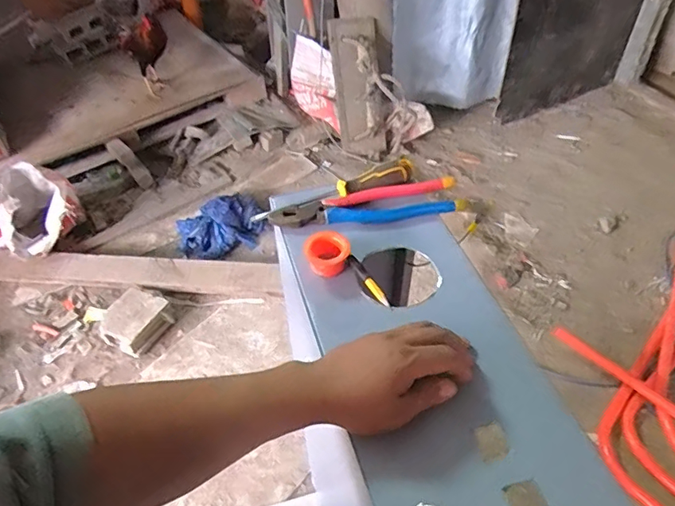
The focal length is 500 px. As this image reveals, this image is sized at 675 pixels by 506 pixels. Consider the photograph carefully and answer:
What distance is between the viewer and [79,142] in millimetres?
2344

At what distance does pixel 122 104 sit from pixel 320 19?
105.9cm

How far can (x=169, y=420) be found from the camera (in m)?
0.353

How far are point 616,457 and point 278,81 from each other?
7.276 ft

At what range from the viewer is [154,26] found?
245.0cm

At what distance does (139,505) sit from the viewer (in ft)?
1.171

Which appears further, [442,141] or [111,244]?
[442,141]

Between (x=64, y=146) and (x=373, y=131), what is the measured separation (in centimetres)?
145.6

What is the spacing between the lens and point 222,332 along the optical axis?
5.787 feet

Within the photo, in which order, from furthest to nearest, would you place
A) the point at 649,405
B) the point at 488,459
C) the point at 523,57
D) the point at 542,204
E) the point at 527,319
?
the point at 523,57
the point at 542,204
the point at 527,319
the point at 649,405
the point at 488,459

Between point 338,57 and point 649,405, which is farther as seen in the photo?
point 338,57

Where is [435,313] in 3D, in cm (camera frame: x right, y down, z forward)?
(10.7, 6.7, 55.0)

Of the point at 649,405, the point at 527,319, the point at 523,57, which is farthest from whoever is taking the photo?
the point at 523,57

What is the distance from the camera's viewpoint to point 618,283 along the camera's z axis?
1.927m

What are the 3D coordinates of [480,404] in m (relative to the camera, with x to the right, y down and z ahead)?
(0.134, 0.142, 0.472)

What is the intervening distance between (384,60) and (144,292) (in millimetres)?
1584

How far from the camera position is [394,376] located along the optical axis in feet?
1.398

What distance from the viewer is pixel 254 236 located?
1991 mm

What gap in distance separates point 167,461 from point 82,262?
68.16 inches

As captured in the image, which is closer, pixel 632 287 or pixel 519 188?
pixel 632 287

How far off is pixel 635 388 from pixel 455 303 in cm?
129.3

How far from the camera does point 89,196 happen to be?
7.193ft

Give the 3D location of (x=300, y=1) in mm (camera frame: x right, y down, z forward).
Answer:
(-180, -1222, 2429)
